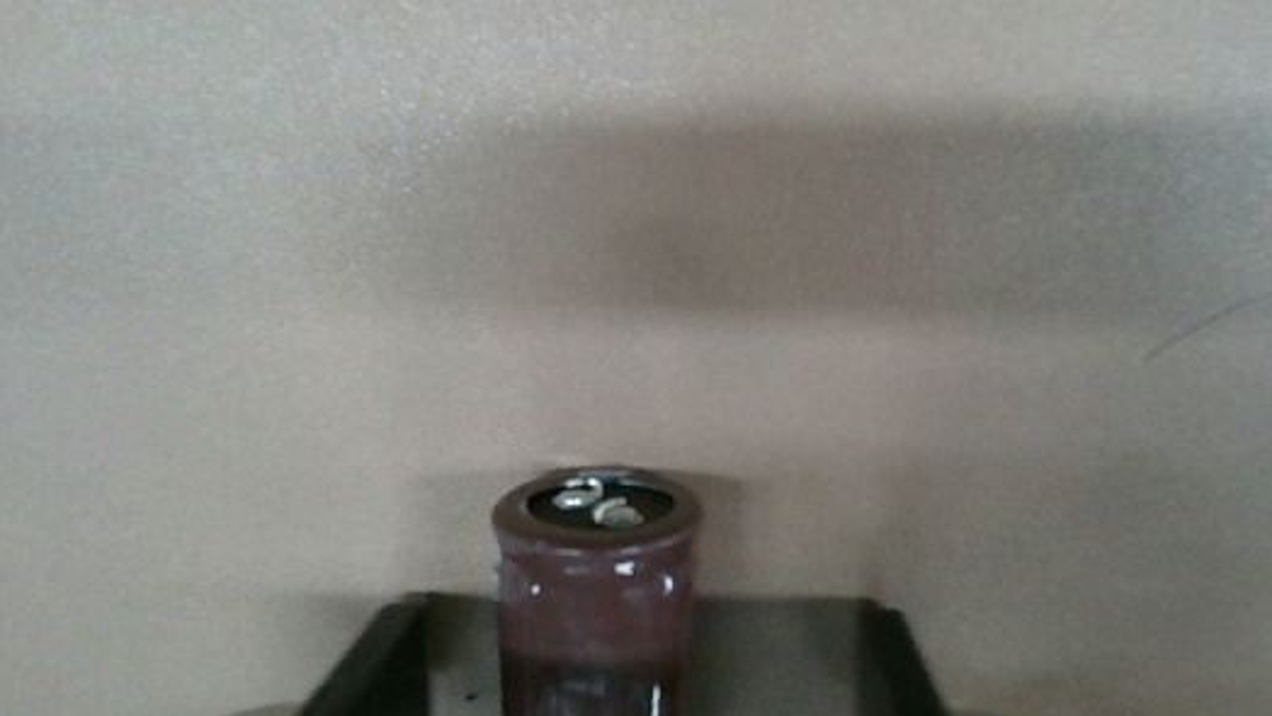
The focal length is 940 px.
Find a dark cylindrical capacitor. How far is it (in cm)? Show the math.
Location: (598, 542)
Endpoints: (503, 680), (680, 680)
Size in the image = 680 - 503 = 177 px
Physical size ≈ 2.4 cm
Depth = focal length · physical size / size in the image = 940 · 2.4 / 177 = 12.7 cm
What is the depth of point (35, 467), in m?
0.153
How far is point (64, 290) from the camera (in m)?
0.147
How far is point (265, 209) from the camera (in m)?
0.144
